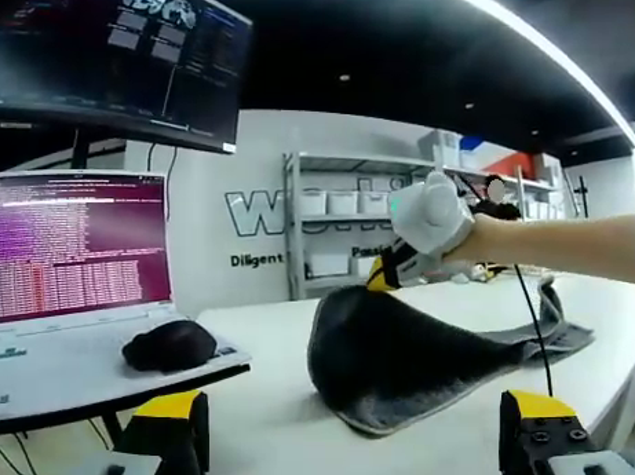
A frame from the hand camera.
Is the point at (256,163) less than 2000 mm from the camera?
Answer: nope
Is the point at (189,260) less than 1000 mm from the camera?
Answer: nope
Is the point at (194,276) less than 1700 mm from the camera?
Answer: nope
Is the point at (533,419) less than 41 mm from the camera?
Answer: nope
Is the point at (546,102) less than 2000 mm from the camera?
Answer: nope
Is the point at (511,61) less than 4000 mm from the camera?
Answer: yep
